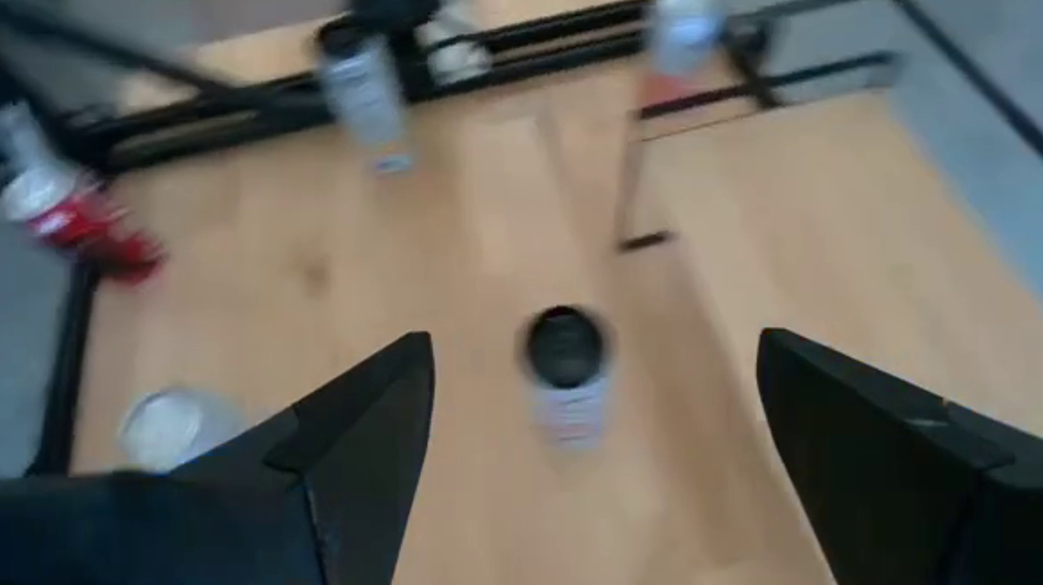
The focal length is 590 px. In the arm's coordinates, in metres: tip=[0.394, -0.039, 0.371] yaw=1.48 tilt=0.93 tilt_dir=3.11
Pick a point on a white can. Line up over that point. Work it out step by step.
White can: pixel (564, 340)
Going straight down, the gripper lands at: (593, 573)
Offset right in the picture ≈ -0.013 m
Offset up in the picture ≈ 0.110 m
Picture right, in the arm's axes = (cos(yaw), sin(yaw)) = (cos(1.48), sin(1.48)) = (0.091, 0.996)
Picture up, in the arm's axes = (-sin(yaw), cos(yaw)) = (-0.996, 0.091)
Move = offset right · picture right + offset up · picture up = -0.013 · (0.091, 0.996) + 0.110 · (-0.996, 0.091) = (-0.111, -0.003) m
Target = tip + move = (0.394, -0.039) + (-0.111, -0.003) = (0.283, -0.042) m
Distance to move = √((-0.111)² + (-0.003)²) = 0.111 m
Lined up already (within 0.02 m)? 0.111 ≥ 0.02, so no
